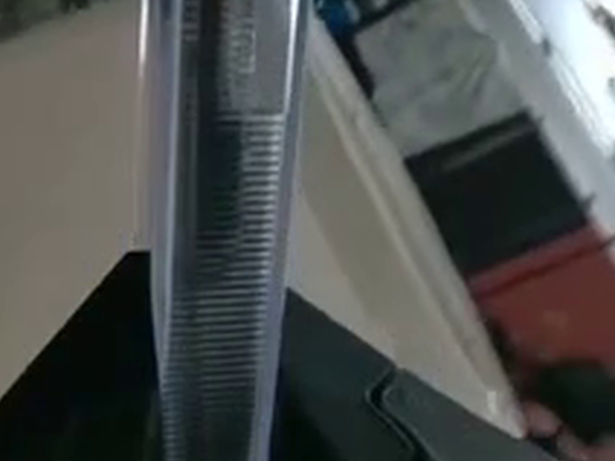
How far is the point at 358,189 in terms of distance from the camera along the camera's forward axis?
269 millimetres

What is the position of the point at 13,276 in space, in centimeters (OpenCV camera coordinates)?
(-9.0, 1.5, 28.0)

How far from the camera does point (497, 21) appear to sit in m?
4.63

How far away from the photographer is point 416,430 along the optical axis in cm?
6.9

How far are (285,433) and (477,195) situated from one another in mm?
4110

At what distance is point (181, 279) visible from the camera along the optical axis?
7.0cm

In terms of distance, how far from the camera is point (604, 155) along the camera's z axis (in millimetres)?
4650

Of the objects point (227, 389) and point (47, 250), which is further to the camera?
point (47, 250)

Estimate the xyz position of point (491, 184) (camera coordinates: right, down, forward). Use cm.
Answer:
(73.3, -20.2, 413.2)

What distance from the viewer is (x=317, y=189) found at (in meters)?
0.27

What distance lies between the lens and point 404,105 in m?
4.43

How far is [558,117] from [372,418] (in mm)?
4747

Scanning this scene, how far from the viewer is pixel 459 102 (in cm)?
443.0

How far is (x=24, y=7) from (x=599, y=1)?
265.6 cm

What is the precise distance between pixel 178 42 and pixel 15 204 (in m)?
0.23

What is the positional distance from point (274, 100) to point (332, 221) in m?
0.20

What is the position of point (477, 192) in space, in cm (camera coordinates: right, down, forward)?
(67.4, -16.6, 412.5)

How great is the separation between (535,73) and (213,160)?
15.573 ft

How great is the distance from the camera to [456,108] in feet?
14.53

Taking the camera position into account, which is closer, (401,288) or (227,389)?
(227,389)
